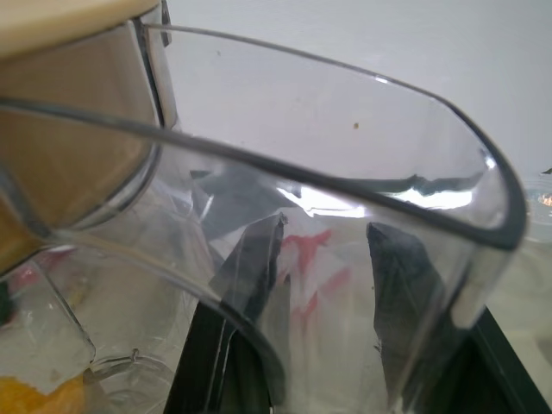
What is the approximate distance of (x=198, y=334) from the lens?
63 millimetres

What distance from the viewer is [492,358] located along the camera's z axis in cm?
6.3

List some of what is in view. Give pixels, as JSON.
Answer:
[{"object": "jar handle", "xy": [484, 208]}]

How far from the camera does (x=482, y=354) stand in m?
0.06

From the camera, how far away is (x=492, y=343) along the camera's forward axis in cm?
6.5

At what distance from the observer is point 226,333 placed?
0.06m
